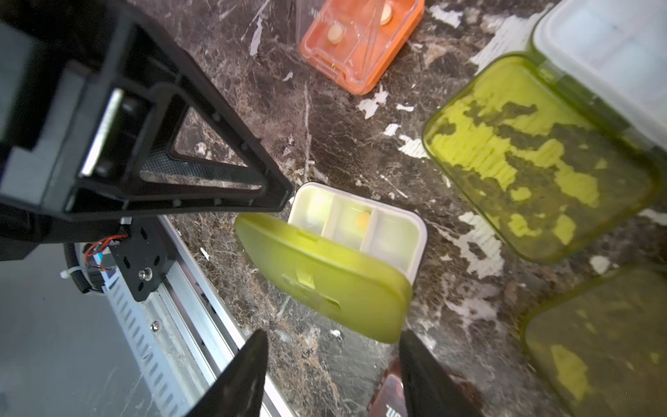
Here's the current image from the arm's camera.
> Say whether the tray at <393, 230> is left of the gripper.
No.
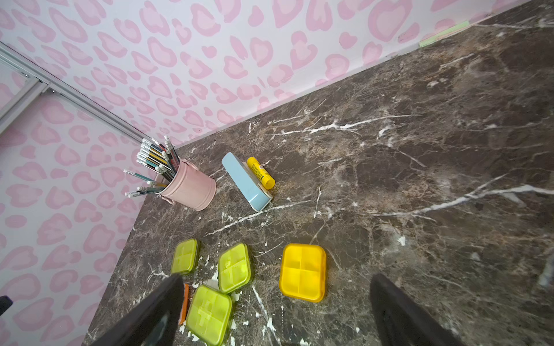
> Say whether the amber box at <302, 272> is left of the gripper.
No.
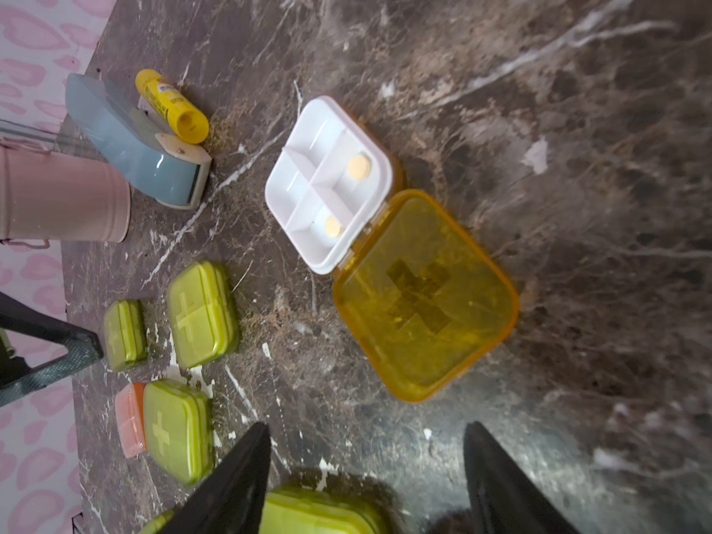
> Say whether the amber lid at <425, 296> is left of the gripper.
No.
